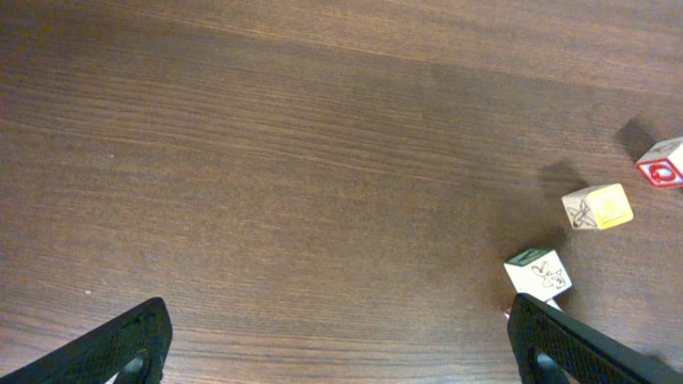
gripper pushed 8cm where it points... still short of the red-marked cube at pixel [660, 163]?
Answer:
yes
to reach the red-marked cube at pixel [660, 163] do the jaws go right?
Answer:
yes
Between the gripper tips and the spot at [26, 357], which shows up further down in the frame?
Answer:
the spot at [26, 357]
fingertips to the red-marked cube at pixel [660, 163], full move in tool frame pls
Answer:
right by 26.8cm, then down by 3.3cm, then forward by 20.2cm
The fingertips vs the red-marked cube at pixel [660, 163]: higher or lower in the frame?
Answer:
lower
